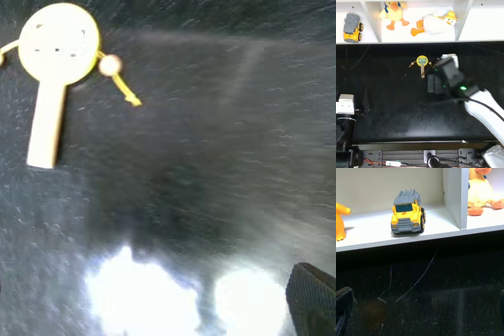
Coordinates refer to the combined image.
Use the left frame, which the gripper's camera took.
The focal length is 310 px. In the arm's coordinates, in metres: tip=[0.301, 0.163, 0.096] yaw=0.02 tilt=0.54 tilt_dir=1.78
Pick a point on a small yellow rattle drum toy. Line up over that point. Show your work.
Small yellow rattle drum toy: at (53, 69)
Where the gripper would land: (160, 227)
Gap right in the image ~ -0.067 m
Gap up in the image ~ 0.093 m
Image right, in the arm's axes = (cos(yaw), sin(yaw)) = (cos(0.02), sin(0.02)) = (1.000, 0.020)
Image up, in the arm's axes = (-sin(yaw), cos(yaw)) = (-0.020, 1.000)
Move = gap right * image right + gap up * image up = -0.067 * (1.000, 0.020) + 0.093 * (-0.020, 1.000) = (-0.069, 0.092) m
Goal = tip + move = (0.301, 0.163) + (-0.069, 0.092) = (0.232, 0.255) m
Length of the move = sqrt((-0.069)**2 + 0.092**2) = 0.115 m
Already lined up (within 0.02 m)? 0.115 >= 0.02, so no
